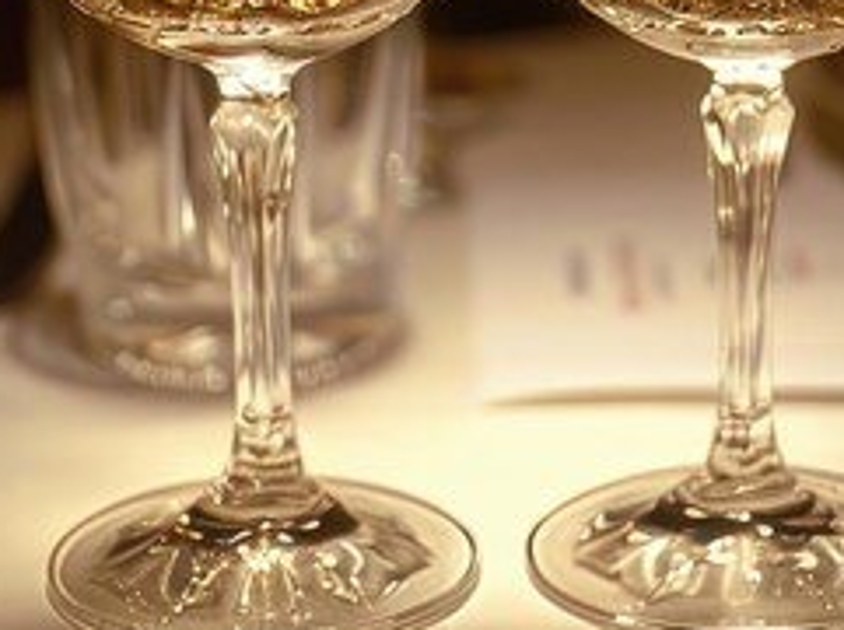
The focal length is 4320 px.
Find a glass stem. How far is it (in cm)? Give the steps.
Position in the image: (260, 292)
Edges: (253, 75), (267, 512)
Size in pixels = √((267 - 253)² + (512 - 75)²) = 437 px
Real size ≈ 7.3 cm
Distance = focal length × real size / size in pixels = 4320 × 7.3 / 437 = 72.2 cm
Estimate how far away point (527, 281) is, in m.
0.836
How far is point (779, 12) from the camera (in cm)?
69.2
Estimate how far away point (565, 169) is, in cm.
89.2
